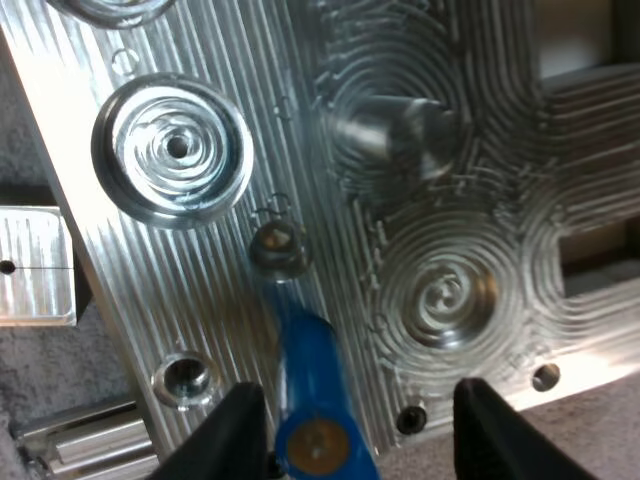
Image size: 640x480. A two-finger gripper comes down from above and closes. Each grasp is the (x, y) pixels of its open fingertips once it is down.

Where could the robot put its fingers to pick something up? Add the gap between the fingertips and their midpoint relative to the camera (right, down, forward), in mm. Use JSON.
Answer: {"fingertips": [[355, 197], [417, 52]], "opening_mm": 39, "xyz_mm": [15, -31, 154]}

